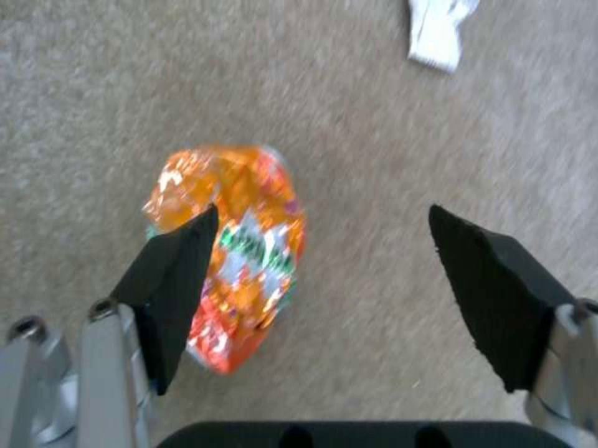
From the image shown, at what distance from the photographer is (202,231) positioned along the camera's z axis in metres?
0.112

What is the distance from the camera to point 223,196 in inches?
6.77

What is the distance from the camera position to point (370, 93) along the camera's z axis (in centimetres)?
25.1

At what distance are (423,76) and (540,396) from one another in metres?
0.236

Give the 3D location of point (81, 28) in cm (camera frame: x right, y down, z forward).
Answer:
(-15.5, -10.3, 21.3)

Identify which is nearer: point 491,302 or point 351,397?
point 491,302

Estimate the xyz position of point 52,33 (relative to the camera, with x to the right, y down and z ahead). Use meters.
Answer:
(-0.171, -0.099, 0.208)

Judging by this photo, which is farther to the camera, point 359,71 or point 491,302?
point 359,71

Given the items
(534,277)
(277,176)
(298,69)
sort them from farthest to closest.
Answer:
(298,69) → (277,176) → (534,277)

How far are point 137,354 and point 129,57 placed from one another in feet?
0.660

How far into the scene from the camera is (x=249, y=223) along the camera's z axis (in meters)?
0.179

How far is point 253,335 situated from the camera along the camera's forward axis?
173 millimetres

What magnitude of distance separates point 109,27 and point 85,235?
0.377 ft

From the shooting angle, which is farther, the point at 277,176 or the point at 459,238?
the point at 277,176

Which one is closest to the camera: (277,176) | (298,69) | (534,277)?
(534,277)

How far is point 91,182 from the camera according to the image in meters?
0.197

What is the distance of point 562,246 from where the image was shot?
0.270 meters

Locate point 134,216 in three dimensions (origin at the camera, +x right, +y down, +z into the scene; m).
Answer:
(-0.109, -0.004, 0.199)

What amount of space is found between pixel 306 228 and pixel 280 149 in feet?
0.161

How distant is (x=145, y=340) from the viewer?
0.078m

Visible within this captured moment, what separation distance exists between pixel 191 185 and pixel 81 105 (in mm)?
106

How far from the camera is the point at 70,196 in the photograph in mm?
193

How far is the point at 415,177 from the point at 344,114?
0.069 meters
